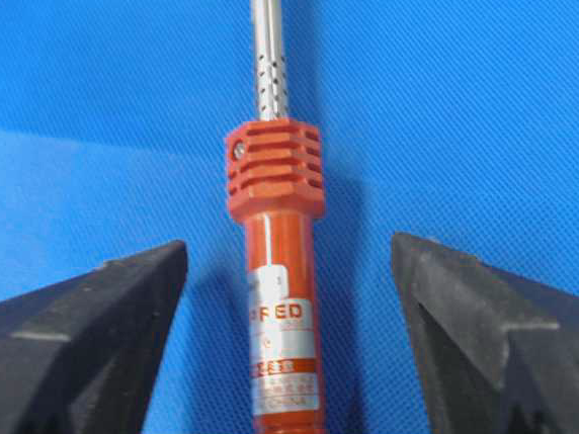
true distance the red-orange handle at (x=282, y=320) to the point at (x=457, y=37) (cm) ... 10.1
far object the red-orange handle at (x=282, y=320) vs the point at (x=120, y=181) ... point at (x=120, y=181)
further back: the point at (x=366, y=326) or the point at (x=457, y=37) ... point at (x=457, y=37)
